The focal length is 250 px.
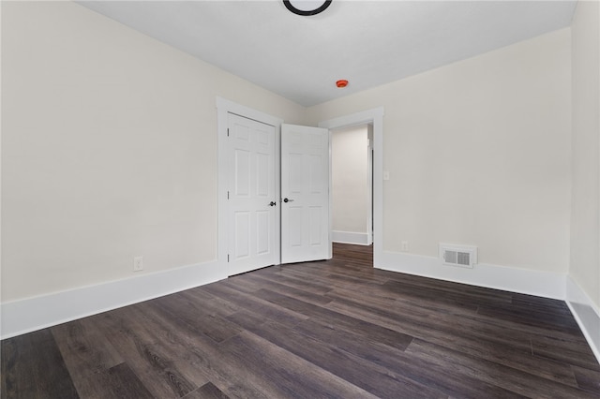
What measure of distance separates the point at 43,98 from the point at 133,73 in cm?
73

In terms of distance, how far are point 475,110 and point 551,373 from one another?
8.12 feet

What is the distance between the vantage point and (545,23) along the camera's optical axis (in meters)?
2.23

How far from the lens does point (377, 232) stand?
342cm

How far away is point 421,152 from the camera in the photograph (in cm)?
312

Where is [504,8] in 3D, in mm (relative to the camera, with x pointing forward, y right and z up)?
(2045, 1700, 1583)

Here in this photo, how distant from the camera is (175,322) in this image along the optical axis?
6.31 ft

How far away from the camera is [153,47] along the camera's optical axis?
2.46 meters

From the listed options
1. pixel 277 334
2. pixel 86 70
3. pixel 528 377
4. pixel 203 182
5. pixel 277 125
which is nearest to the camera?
pixel 528 377

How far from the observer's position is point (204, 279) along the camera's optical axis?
2818mm

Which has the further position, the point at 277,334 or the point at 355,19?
the point at 355,19

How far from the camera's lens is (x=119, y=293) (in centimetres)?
220

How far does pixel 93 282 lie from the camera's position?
2.08 meters

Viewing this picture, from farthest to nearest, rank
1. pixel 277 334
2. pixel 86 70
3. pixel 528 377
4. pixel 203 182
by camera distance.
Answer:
1. pixel 203 182
2. pixel 86 70
3. pixel 277 334
4. pixel 528 377

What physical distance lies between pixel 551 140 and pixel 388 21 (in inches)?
75.8

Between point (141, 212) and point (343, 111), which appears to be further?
point (343, 111)

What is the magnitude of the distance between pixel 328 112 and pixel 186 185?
251 cm

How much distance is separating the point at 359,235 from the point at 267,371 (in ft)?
14.0

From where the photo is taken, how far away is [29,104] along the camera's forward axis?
181 cm

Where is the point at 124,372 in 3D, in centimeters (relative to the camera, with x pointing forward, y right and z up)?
(136, -97, -95)

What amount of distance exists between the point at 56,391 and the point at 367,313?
195 cm

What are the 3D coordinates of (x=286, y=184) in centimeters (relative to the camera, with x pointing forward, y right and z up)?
(372, -21, 22)

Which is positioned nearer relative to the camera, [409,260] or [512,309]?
[512,309]
